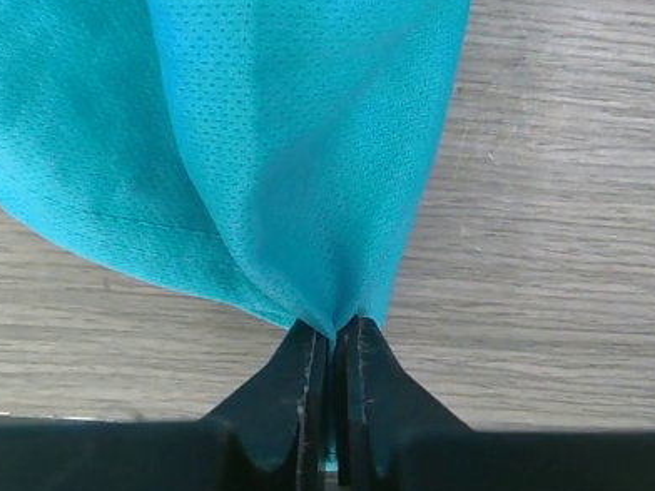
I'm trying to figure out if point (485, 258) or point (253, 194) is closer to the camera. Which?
Point (253, 194)

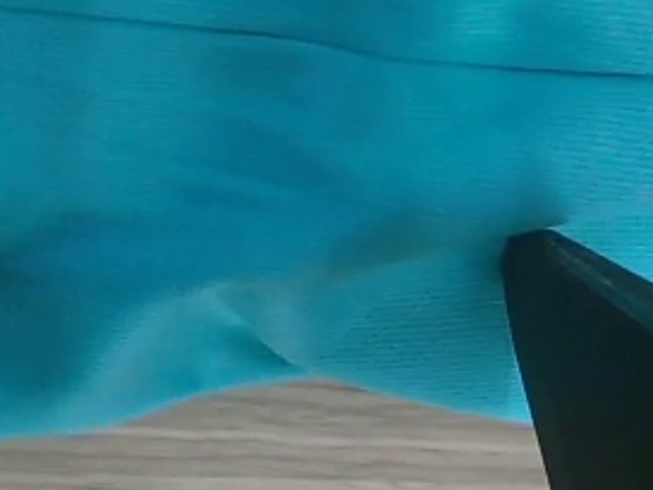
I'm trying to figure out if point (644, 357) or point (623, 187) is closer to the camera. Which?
Point (644, 357)

